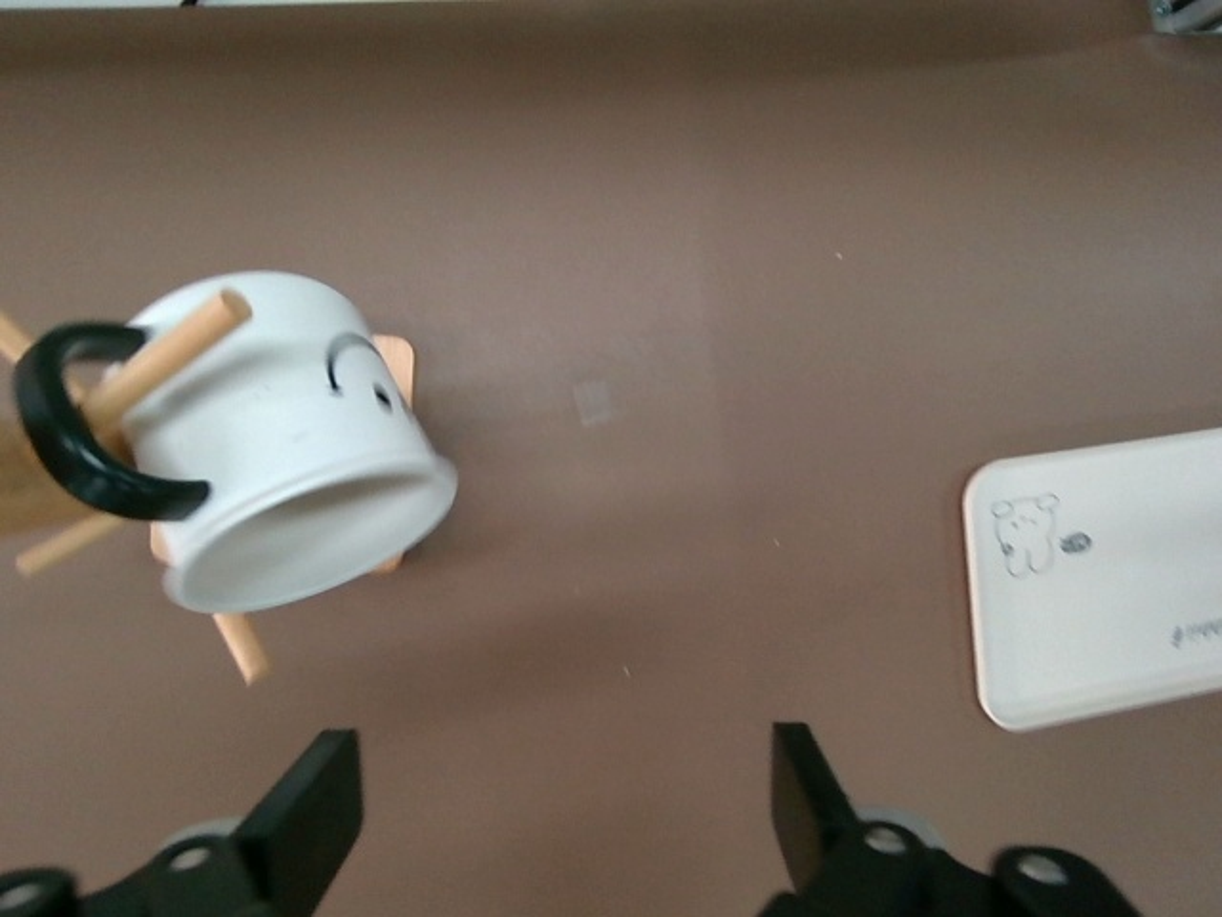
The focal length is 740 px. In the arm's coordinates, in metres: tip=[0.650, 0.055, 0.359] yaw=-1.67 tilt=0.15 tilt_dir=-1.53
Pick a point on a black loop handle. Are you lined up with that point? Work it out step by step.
Black loop handle: pixel (73, 457)
Spot straight below the gripper: (527, 521)
Error right in the picture ≈ -0.115 m
Error up in the picture ≈ 0.066 m
Picture right, in the arm's axes = (cos(yaw), sin(yaw)) = (cos(-1.67), sin(-1.67)) = (-0.099, -0.995)
Picture up, in the arm's axes = (-sin(yaw), cos(yaw)) = (0.995, -0.099)
Move = error right × picture right + error up × picture up = -0.115 × (-0.099, -0.995) + 0.066 × (0.995, -0.099) = (0.077, 0.108) m
Goal = tip + move = (0.650, 0.055) + (0.077, 0.108) = (0.727, 0.163) m
Length of the move = √(0.077² + 0.108²) = 0.133 m
Lined up (within 0.02 m)? 0.133 ≥ 0.02, so no
